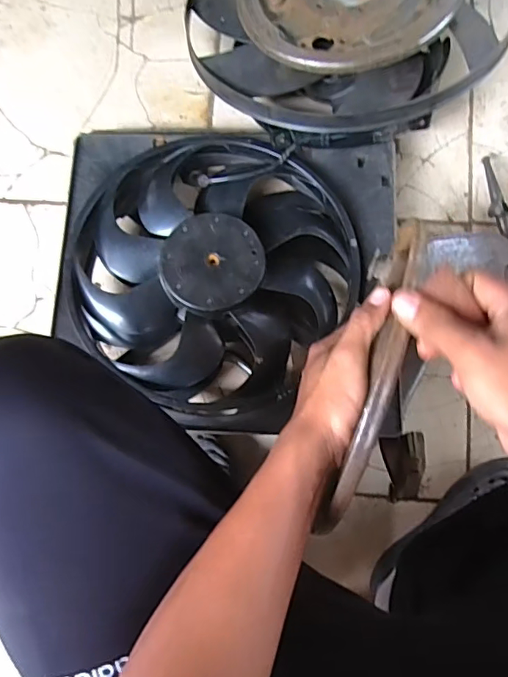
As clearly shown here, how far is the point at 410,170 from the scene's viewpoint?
2.449 ft

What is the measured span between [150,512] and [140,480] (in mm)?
23

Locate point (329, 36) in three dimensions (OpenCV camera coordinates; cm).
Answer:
(9.6, -38.5, 63.9)

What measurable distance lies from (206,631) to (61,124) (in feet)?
2.40

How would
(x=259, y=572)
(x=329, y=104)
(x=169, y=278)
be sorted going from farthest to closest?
(x=329, y=104) > (x=169, y=278) > (x=259, y=572)

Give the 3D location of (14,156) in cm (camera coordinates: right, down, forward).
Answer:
(-36.3, -27.6, 75.9)

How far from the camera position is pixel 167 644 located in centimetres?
29.0

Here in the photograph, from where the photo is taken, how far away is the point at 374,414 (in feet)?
1.14

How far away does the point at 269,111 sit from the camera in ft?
2.12

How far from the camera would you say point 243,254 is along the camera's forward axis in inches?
25.36

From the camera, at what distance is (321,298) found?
66.8 cm

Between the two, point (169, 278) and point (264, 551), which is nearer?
point (264, 551)

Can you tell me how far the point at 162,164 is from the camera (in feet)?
2.29

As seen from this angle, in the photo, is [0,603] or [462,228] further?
[462,228]

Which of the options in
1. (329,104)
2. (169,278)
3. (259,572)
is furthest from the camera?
(329,104)

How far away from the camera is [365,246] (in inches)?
26.50

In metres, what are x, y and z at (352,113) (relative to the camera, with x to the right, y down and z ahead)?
(0.121, -0.276, 0.614)

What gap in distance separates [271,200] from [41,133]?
14.36 inches

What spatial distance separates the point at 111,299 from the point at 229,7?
1.461 feet

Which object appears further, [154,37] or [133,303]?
[154,37]

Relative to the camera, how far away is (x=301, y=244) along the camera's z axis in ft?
2.40

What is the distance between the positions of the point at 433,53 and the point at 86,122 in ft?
1.66

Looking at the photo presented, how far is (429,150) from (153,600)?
2.297 feet
